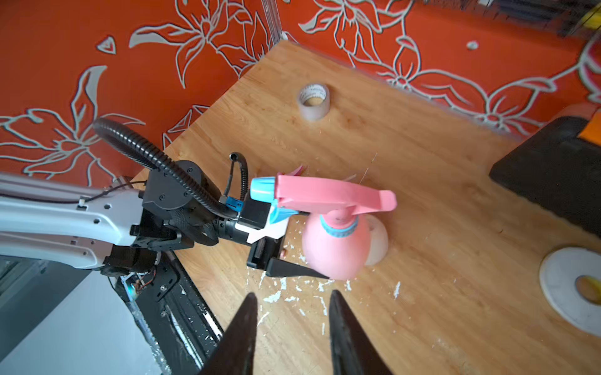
**Compute the left/right, up/down and forward/back components of the move to the pink-and-blue nozzle, in the hand frame. Answer in cm.**
1.9 cm to the right, 1.9 cm up and 5.8 cm forward to reach the pink-and-blue nozzle.

**Does reaching the pale bottle mean moving the hand left or right?**
Right, that's it.

**Along the gripper's forward direction, how far do the fingertips have left to the pale bottle? Answer in cm.**
Something like 21.1 cm.

